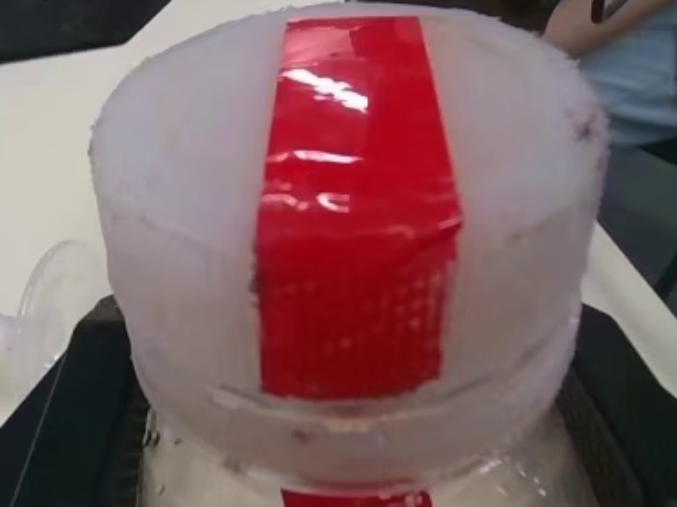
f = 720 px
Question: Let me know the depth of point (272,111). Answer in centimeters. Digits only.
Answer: 5.9

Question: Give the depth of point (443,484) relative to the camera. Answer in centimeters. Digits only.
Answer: 6.4

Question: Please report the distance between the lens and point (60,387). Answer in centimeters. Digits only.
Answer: 6.8

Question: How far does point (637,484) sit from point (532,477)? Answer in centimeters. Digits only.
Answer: 0.9

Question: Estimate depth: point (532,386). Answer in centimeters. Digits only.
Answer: 6.4

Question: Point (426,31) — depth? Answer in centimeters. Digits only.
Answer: 6.6

